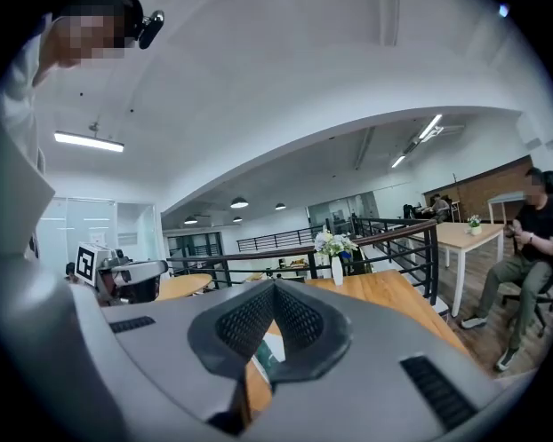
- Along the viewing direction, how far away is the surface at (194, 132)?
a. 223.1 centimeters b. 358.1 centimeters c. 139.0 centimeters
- a
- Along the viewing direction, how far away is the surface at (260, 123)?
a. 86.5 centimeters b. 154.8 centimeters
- b
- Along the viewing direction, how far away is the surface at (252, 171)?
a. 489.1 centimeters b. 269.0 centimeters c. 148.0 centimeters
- a
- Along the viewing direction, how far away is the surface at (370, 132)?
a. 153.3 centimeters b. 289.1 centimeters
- b
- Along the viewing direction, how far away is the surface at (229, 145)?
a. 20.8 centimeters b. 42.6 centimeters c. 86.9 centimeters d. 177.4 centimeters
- d
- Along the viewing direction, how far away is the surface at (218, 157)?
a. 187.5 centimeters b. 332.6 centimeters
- a
